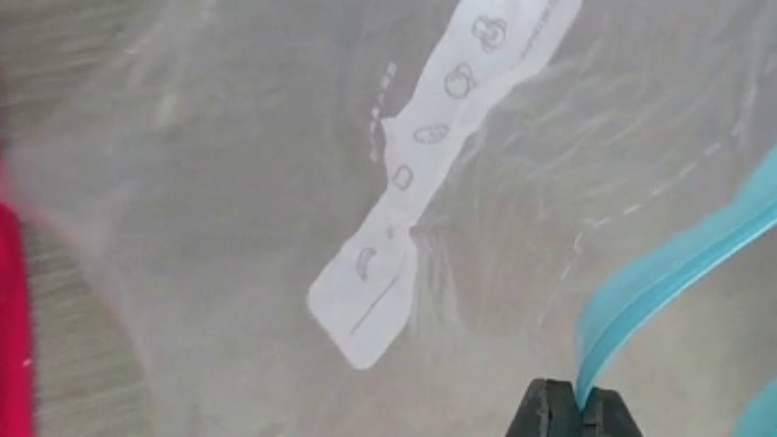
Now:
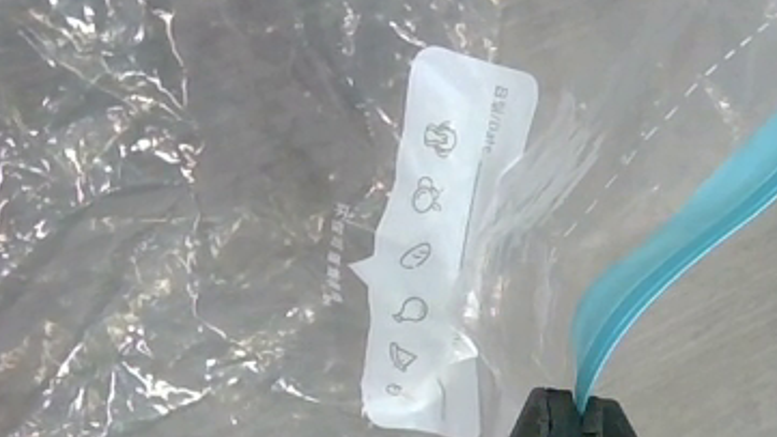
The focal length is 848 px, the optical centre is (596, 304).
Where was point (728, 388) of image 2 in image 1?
out of view
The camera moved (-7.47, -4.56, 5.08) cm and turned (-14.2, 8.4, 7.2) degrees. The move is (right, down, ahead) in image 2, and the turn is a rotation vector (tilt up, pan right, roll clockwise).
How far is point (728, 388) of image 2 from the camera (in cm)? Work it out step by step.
Same point in image 1: out of view, so can't triangulate
Depth by eye: about 37.0 cm
